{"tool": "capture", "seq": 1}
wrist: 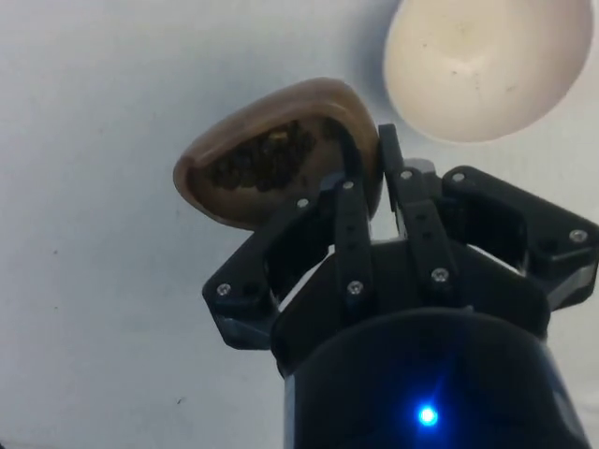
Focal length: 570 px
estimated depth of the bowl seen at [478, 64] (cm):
37.6
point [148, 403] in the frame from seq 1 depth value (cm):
62.5
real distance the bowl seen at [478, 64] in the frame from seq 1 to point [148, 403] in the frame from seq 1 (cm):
47.9
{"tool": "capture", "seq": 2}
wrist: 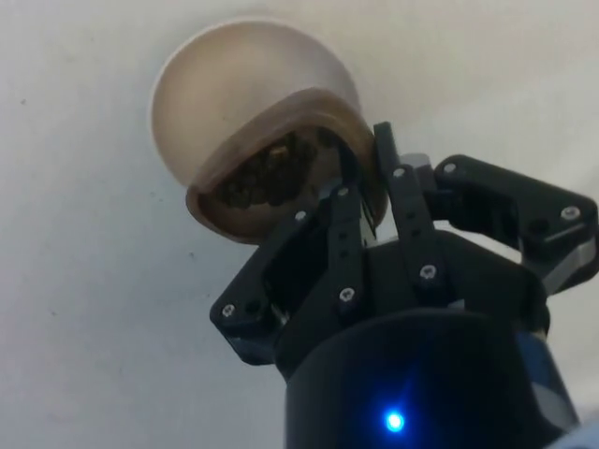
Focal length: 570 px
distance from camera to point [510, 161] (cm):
39.6
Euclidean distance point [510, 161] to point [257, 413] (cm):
33.1
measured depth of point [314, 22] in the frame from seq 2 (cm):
33.6
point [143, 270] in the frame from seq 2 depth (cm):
44.8
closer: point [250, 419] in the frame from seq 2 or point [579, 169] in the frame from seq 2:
point [579, 169] in the frame from seq 2
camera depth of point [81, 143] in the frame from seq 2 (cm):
38.3
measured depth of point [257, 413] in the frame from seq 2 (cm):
55.2
